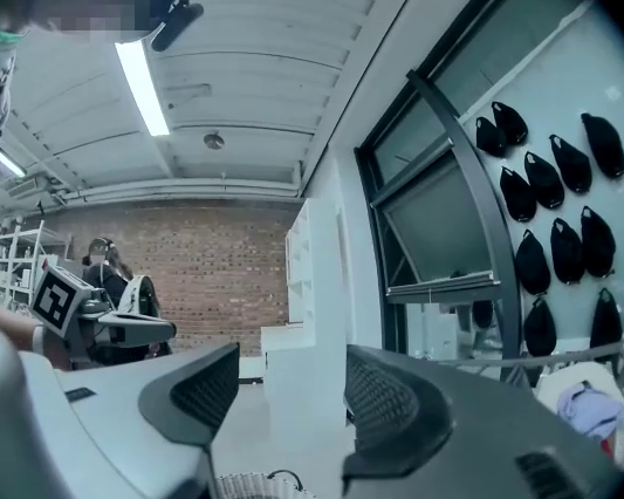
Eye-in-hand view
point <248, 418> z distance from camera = 113 centimetres
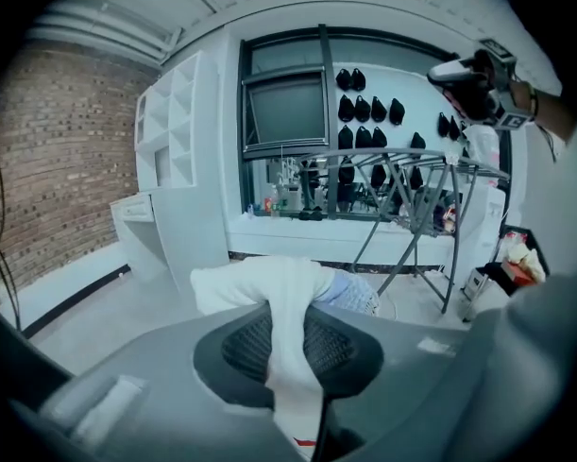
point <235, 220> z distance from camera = 139 centimetres
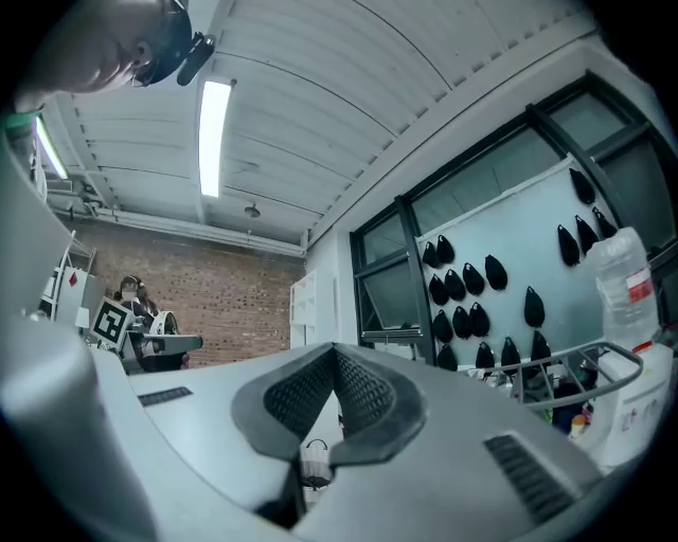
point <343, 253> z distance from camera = 228 centimetres
